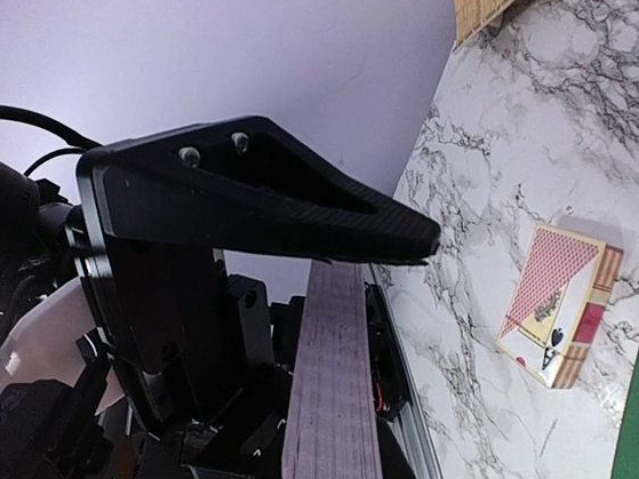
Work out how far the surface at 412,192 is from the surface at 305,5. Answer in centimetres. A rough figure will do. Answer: 29 centimetres
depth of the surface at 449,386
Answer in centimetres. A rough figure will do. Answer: 32 centimetres
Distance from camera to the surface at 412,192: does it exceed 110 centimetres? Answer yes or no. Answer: no
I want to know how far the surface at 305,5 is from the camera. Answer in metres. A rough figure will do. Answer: 0.45 metres
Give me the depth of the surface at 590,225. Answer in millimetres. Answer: 210 millimetres
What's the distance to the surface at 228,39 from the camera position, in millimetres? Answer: 472 millimetres
